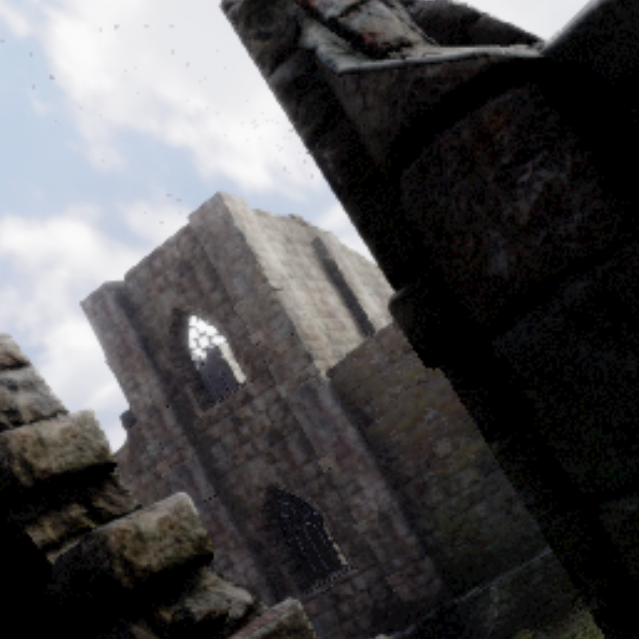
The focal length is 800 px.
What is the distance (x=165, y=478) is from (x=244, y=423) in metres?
3.03

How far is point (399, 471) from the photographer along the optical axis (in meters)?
21.0

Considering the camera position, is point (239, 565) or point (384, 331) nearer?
point (384, 331)

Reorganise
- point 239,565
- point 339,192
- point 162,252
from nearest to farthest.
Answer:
point 339,192
point 239,565
point 162,252

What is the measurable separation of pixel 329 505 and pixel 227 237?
807cm

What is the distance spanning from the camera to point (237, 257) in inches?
905

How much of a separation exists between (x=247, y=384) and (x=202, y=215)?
5.01 metres

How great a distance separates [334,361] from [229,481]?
182 inches

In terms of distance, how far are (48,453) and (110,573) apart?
1.11 meters

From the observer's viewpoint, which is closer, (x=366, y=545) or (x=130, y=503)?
(x=130, y=503)

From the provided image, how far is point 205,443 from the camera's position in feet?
77.9

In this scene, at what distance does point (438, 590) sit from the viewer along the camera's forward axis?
20.1 metres

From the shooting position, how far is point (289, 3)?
3093mm

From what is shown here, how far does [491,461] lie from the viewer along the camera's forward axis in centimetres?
1986

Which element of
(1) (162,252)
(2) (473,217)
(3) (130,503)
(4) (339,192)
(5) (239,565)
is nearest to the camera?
(2) (473,217)

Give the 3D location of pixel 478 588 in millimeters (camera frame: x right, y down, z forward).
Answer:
(3857, 6513, 18648)

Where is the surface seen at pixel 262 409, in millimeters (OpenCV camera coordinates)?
(-1559, 2582, 22905)

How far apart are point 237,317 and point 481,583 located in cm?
1002

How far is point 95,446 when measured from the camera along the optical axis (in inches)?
229

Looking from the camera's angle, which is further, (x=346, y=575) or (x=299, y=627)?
(x=346, y=575)

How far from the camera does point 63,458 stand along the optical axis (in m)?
5.61

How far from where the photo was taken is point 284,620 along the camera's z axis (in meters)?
4.79

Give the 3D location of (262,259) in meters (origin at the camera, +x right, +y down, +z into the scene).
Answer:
(-1.54, -1.64, 22.94)
